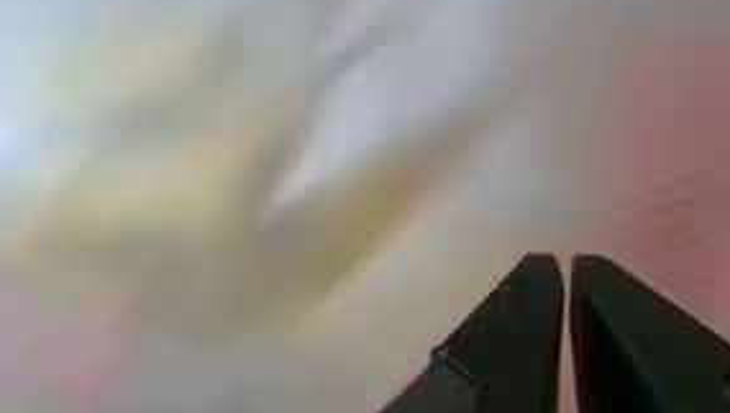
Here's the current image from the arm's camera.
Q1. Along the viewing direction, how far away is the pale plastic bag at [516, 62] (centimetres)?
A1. Estimated at 18.5cm.

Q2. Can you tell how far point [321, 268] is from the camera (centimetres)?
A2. That's 21.7cm.

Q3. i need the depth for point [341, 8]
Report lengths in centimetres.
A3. Close to 20.8cm.

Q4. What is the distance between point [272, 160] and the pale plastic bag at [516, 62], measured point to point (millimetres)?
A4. Close to 72mm.

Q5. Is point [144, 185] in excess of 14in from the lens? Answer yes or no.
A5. no

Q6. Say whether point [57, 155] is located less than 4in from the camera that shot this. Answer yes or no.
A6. no

